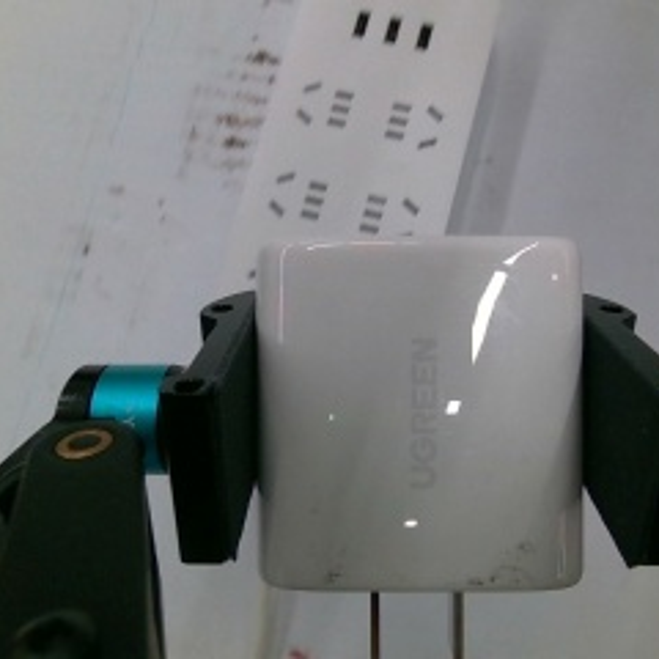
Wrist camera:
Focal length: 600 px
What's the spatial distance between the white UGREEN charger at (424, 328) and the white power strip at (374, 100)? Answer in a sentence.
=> From the white UGREEN charger at (424, 328) to the white power strip at (374, 100) it is 19.4 centimetres.
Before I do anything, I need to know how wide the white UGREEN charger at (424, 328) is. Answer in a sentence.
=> To grasp the white UGREEN charger at (424, 328), the gripper must open about 4.7 centimetres.
